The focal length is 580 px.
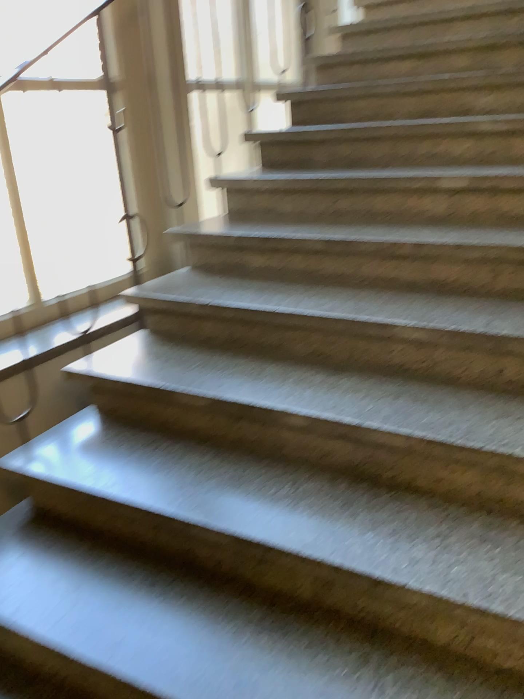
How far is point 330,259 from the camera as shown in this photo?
2.02m

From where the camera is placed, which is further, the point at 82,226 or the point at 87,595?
the point at 82,226

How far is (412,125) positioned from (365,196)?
0.49 metres

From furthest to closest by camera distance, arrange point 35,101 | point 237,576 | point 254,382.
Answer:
point 35,101 > point 254,382 > point 237,576

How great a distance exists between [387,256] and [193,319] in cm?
67

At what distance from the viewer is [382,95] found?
9.04 feet

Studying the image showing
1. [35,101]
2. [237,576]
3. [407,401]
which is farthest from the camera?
[35,101]

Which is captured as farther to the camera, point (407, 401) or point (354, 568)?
point (407, 401)

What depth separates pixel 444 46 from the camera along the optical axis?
2.70 m

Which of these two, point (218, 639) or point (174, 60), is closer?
point (218, 639)

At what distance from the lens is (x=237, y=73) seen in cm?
359

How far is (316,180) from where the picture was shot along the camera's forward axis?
225 cm

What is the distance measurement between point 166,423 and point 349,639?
80cm

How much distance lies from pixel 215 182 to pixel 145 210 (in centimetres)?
36

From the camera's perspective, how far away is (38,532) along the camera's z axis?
1.62 metres

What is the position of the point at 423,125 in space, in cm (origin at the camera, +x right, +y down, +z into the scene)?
(67, -90, 241)

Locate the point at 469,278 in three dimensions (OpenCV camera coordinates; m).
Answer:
(0.65, -0.20, 1.82)

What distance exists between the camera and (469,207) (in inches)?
79.4

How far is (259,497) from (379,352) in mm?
557

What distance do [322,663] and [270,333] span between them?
95cm

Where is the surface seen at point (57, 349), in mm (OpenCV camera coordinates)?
(-747, 28, 2135)

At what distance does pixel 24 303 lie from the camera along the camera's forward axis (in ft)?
7.37

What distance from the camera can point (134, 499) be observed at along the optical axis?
146 centimetres
